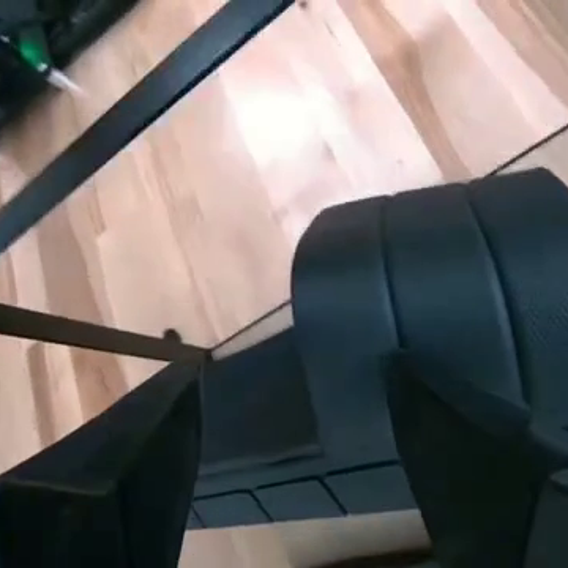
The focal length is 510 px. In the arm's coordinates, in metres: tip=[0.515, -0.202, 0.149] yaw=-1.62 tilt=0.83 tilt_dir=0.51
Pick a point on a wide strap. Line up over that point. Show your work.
Wide strap: at (373, 393)
Spot straight below the gripper: (314, 374)
Offset right in the image ≈ 0.011 m
Offset up in the image ≈ -0.004 m
Image right, in the arm's axes = (cos(yaw), sin(yaw)) = (cos(-1.62), sin(-1.62)) = (-0.049, -0.999)
Image up, in the arm's axes = (-sin(yaw), cos(yaw)) = (0.999, -0.049)
Move = offset right × image right + offset up × image up = 0.011 × (-0.049, -0.999) + (-0.004) × (0.999, -0.049) = (-0.005, -0.011) m
Goal = tip + move = (0.515, -0.202) + (-0.005, -0.011) = (0.510, -0.213) m
Distance to move = √((-0.005)² + (-0.011)²) = 0.012 m
Lined up already (within 0.02 m)? 0.012 < 0.02, so yes
